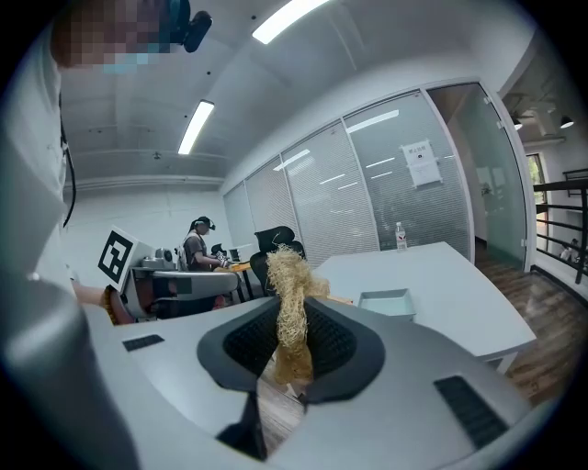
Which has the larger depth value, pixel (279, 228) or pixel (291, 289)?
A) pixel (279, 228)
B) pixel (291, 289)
A)

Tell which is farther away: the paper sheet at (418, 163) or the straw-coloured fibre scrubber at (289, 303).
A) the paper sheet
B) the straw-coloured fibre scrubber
A)

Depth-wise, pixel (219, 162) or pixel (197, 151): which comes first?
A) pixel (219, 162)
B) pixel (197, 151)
B)

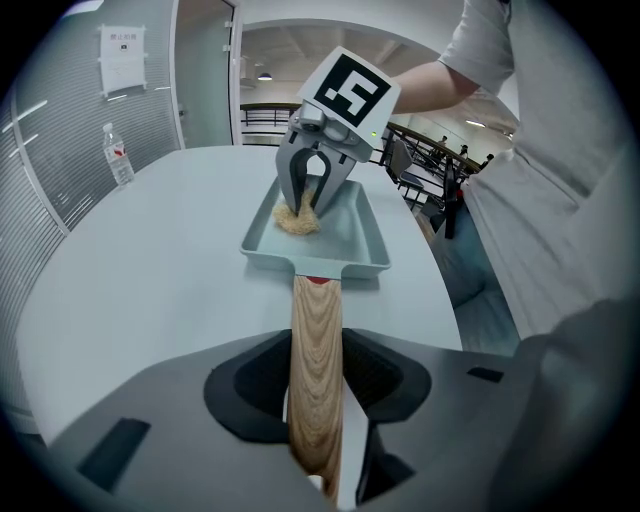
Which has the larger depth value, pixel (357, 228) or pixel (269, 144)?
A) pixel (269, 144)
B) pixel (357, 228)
A)

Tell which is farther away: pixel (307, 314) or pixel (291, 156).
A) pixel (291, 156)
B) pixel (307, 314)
A)

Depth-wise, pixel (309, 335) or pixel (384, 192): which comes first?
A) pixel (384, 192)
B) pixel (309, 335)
B)

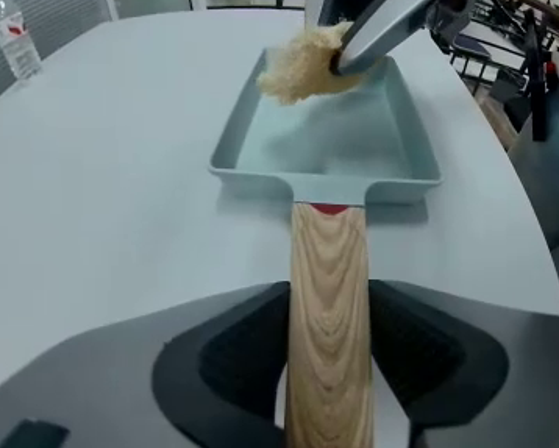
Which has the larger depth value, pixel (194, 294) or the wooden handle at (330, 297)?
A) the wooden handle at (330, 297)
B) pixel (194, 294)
B)

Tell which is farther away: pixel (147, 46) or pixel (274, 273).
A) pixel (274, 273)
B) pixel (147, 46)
B)

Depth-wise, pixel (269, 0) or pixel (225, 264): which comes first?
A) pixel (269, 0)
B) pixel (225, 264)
B)

